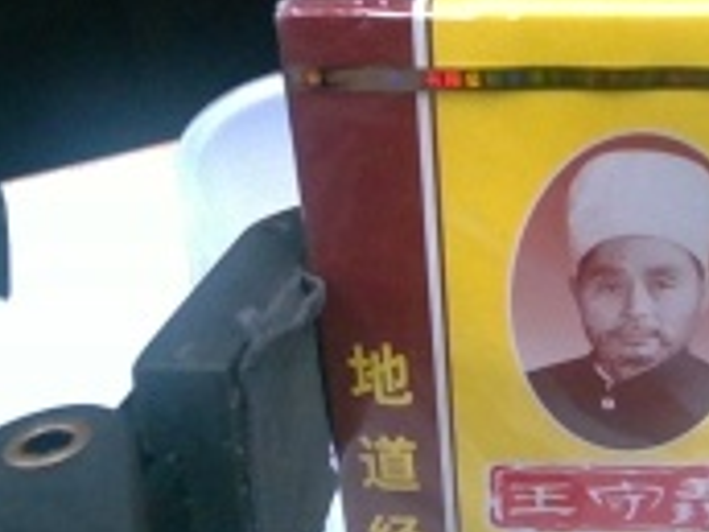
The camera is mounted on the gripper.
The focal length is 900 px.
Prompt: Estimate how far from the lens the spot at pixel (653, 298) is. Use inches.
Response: 3.0

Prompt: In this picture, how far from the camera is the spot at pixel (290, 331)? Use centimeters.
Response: 7.7

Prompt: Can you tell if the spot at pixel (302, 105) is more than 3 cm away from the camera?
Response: Yes.

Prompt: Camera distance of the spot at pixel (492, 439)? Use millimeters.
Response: 85

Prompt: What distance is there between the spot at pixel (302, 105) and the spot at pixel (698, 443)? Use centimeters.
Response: 4.8

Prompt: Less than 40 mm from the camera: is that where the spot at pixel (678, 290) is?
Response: No.

